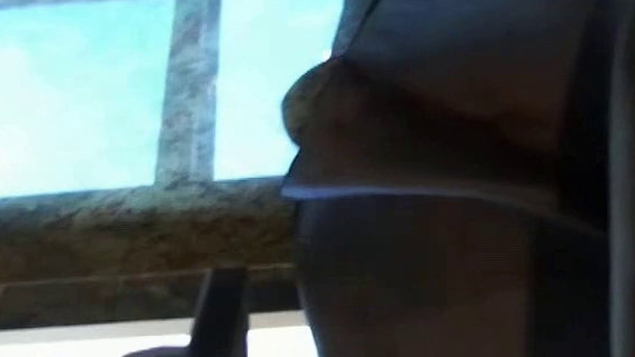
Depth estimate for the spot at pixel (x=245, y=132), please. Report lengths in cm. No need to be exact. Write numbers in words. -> fifty-six centimetres
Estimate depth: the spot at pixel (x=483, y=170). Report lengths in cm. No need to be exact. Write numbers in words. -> forty-eight centimetres
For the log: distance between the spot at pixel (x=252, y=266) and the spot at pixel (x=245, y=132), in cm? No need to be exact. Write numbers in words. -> fifteen centimetres
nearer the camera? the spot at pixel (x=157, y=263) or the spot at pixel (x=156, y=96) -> the spot at pixel (x=156, y=96)
